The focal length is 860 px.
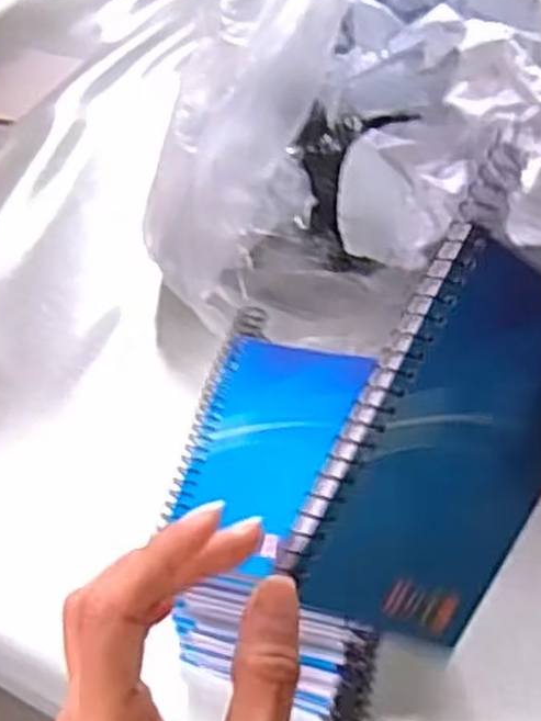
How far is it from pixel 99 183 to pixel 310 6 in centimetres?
23.3

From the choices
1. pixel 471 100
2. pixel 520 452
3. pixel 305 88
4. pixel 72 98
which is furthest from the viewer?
pixel 72 98

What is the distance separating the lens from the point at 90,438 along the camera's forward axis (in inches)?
23.79

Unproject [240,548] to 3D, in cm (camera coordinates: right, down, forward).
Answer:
(-0.9, 5.8, 26.3)

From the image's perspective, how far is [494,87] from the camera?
53.6 centimetres

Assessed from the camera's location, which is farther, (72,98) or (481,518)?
(72,98)

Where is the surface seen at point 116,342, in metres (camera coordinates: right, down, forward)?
(-0.117, -0.013, 0.645)

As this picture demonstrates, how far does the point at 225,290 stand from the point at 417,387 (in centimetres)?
31.6

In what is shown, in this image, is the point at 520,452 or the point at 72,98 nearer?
the point at 520,452

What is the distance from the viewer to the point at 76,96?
844 mm

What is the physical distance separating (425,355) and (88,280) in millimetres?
440

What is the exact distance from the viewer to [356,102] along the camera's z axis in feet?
2.098

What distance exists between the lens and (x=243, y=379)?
1.380 feet

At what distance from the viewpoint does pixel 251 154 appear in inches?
22.45

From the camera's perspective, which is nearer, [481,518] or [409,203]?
[481,518]

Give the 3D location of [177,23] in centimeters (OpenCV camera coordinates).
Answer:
(-10.1, -35.7, 93.0)

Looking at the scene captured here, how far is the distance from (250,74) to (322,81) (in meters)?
0.069

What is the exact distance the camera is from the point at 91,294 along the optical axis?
657 millimetres

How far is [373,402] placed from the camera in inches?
10.54

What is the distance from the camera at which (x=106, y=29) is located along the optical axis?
957mm

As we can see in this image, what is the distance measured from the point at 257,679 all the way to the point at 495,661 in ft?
0.853

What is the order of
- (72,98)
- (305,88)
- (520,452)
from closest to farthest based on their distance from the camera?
(520,452) < (305,88) < (72,98)

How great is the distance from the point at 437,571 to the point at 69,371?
387mm
